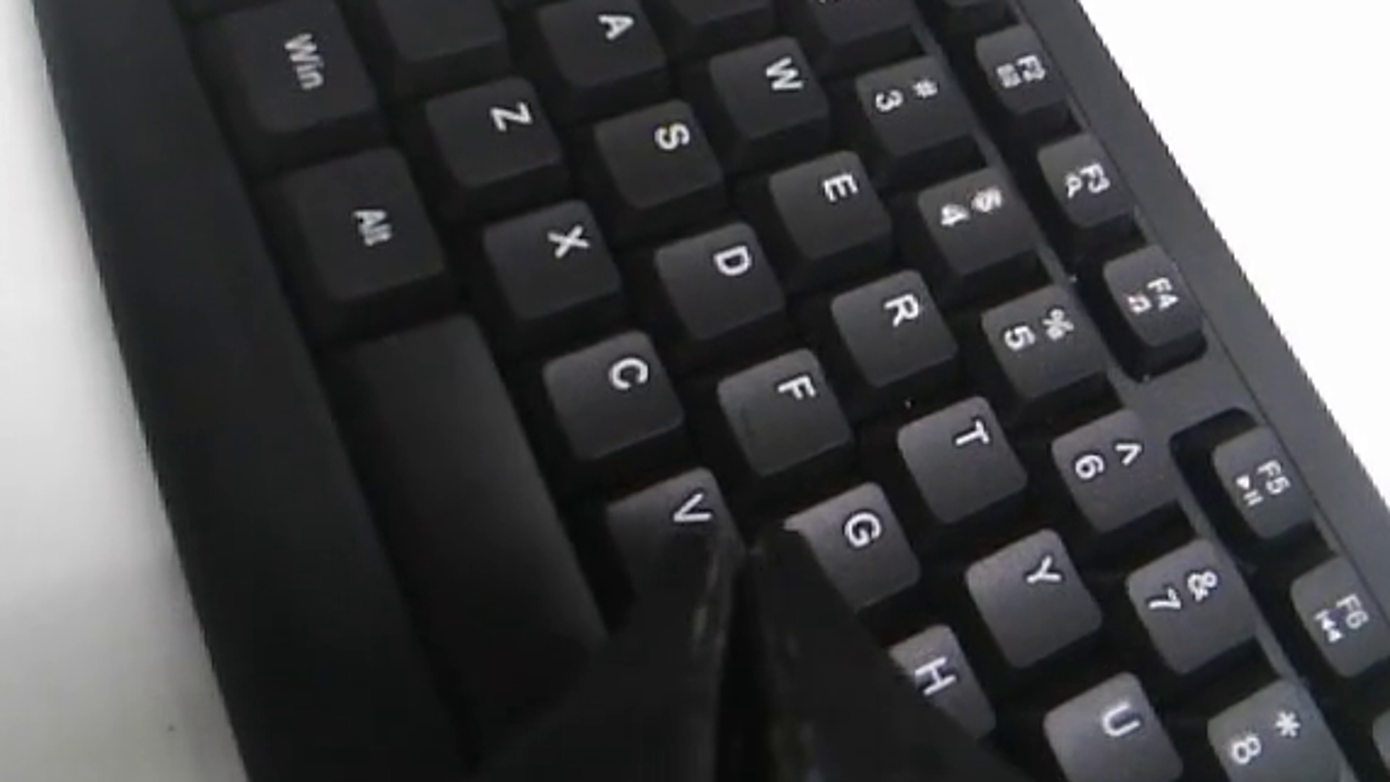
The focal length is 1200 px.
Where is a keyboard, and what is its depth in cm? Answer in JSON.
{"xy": [592, 186], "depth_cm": 15.5}
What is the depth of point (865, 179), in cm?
16.3
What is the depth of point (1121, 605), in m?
0.151
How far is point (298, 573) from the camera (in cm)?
13.4
